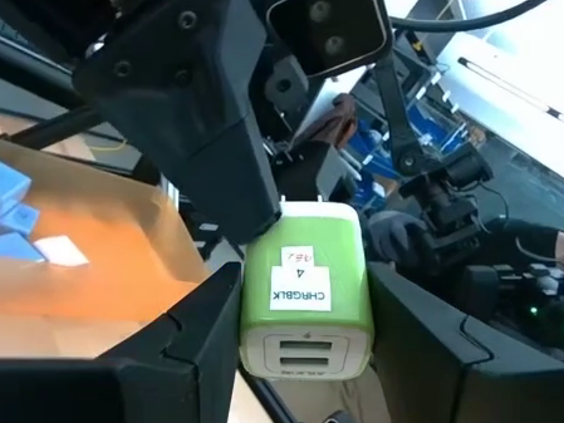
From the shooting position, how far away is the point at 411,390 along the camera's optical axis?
77mm

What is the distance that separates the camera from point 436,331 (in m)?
0.07

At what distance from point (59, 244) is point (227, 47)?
1.204 feet

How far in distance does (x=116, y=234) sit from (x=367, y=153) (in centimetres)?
349.2

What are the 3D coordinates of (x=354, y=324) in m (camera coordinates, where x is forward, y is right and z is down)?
(0.091, 0.016, 0.025)

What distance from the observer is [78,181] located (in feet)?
1.62

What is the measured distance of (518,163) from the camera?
167.62 inches

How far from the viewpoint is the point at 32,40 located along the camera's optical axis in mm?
116

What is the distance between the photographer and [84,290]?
363 millimetres

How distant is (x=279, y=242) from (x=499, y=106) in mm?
5098

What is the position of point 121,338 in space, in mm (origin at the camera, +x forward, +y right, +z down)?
(397, -160, 126)

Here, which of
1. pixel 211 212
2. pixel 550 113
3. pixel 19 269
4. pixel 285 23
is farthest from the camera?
pixel 550 113

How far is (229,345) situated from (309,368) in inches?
1.17

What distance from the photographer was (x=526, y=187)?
164.35 inches

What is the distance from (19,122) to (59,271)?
38.5 centimetres

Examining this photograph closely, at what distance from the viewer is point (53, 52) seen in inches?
4.71

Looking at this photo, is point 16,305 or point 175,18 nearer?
point 175,18

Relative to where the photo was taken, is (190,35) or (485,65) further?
(485,65)

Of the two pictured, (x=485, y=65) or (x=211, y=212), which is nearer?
(x=211, y=212)

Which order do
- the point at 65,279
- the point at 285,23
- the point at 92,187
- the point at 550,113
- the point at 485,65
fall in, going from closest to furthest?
1. the point at 285,23
2. the point at 65,279
3. the point at 92,187
4. the point at 550,113
5. the point at 485,65

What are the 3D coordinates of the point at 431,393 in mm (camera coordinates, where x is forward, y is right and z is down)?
(70, 25, 31)

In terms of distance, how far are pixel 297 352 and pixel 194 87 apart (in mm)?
82

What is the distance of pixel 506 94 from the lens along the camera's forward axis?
4.46 meters
